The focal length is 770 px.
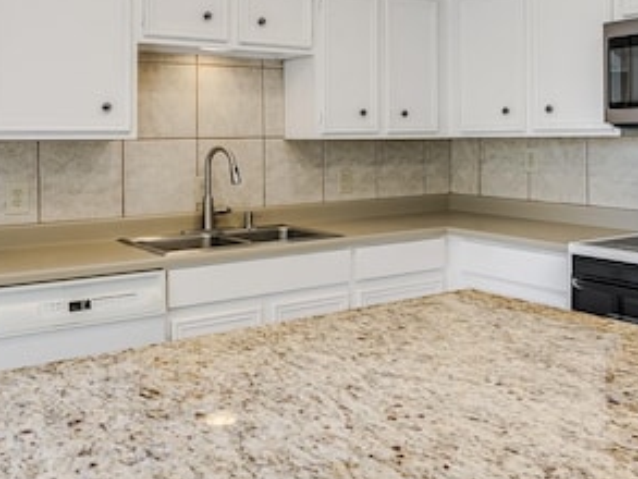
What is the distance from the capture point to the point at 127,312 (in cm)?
265

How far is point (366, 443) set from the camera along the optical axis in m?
1.05

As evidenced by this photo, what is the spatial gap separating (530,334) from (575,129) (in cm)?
179

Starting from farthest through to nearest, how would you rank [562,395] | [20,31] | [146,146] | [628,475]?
[146,146] → [20,31] → [562,395] → [628,475]

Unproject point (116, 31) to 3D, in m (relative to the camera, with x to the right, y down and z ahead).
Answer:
(-0.74, -0.76, 2.76)

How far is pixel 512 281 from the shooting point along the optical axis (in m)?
3.19

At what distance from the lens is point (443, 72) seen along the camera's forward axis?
3.70 m

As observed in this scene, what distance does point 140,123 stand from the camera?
126 inches

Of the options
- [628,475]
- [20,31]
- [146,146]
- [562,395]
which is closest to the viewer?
[628,475]

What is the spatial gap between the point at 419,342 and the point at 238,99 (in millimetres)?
2177

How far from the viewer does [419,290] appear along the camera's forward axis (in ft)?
11.2

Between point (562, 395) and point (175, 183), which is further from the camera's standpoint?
point (175, 183)

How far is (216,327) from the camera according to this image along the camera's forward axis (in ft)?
9.40

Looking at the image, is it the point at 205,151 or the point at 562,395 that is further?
the point at 205,151

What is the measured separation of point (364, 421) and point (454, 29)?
2911mm

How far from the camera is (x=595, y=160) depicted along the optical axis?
343 centimetres

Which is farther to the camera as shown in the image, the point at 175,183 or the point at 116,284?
the point at 175,183

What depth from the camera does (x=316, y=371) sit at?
1349 mm

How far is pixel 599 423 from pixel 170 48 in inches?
92.2

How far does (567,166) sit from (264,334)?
7.90 ft

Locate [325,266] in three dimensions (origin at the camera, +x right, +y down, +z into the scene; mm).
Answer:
(26, 104, 3105)

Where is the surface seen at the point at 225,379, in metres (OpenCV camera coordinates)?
(-0.16, 0.23, 1.31)

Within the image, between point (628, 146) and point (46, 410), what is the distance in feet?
9.23
